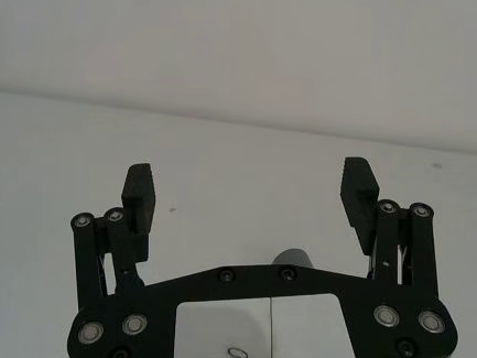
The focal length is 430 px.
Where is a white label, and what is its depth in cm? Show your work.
Location: (220, 340)
Endpoints: (175, 344), (350, 344)
Apparent span = 350 - 175 = 175 px
True span ~ 4.3 cm
Depth = focal length * true span / apparent span = 430 * 4.3 / 175 = 10.6 cm
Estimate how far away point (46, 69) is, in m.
0.509
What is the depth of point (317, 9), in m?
0.418
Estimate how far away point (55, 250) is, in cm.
33.3
